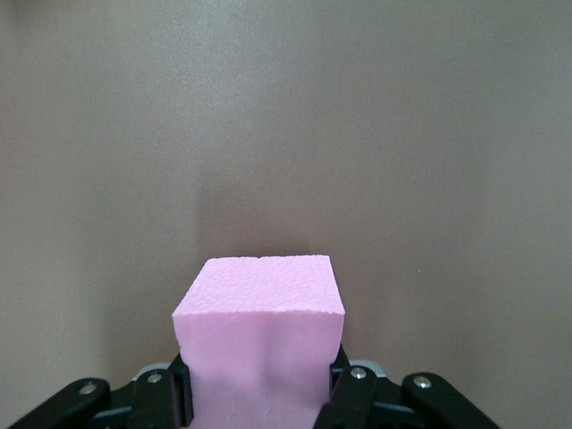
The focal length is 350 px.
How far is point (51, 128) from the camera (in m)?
0.176
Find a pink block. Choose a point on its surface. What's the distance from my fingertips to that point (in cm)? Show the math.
Where the fingertips would meet: at (265, 341), depth ≈ 16.4 cm
Pink block: at (259, 321), depth ≈ 11.9 cm
Ahead = object depth − fingertip depth = 11.9 − 16.4 = -4.5 cm
Right of the fingertips ≈ 0.1 cm
Down from the fingertips ≈ -2.3 cm
Total distance = √(ahead² + right² + down²) = √((-4.5)² + 0.1² + (-2.3)²) = 5.1 cm
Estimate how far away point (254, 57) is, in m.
0.171
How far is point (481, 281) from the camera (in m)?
0.185
